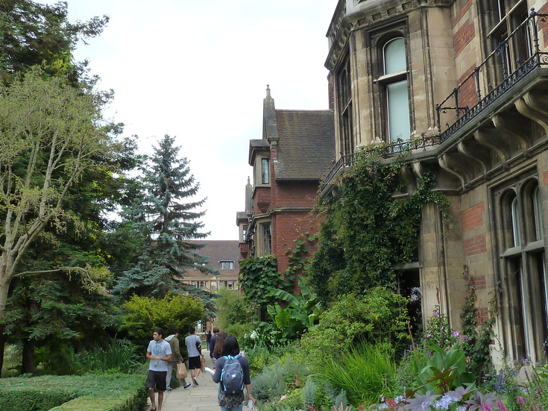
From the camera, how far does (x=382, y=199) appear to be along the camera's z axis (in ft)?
37.8

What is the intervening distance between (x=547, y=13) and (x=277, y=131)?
1771cm

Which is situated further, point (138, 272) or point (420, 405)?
point (138, 272)

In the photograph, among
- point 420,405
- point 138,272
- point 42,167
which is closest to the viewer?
point 420,405

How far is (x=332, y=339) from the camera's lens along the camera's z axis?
10.6 meters

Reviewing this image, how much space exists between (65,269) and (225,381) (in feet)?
26.2

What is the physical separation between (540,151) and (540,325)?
8.71 feet

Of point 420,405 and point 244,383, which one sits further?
point 244,383

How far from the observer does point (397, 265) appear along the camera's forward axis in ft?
37.9

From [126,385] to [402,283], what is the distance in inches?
242

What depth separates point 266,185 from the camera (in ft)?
87.5

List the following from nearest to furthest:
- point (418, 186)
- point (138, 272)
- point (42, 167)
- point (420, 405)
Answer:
point (420, 405) < point (418, 186) < point (42, 167) < point (138, 272)

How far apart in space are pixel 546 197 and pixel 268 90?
20.1 meters

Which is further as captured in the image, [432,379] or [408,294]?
[408,294]

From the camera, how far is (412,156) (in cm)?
1097

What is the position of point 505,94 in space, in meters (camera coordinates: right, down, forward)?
(3.25, -1.55, 7.86)

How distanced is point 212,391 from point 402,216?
7726 mm

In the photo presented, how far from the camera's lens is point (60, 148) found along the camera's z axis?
52.2 feet

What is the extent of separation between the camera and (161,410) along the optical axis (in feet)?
39.1

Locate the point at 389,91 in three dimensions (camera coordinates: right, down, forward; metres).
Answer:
(2.55, -2.51, 12.40)

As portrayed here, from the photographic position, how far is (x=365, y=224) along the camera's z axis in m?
11.6

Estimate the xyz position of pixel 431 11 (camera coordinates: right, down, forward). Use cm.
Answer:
(323, -397, 1156)

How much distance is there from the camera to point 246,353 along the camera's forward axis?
17.9 meters
